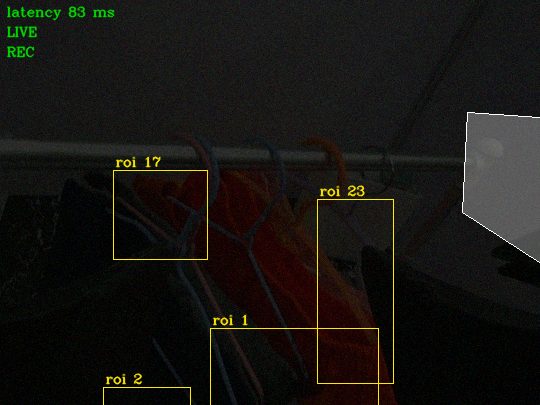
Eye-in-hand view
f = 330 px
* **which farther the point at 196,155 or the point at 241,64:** the point at 241,64
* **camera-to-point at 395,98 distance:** 105.9 cm
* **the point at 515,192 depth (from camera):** 82.5 cm
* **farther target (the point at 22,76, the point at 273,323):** the point at 22,76
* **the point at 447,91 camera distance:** 99.4 cm
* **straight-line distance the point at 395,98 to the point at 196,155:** 100.3 cm
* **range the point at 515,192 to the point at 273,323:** 80.0 cm
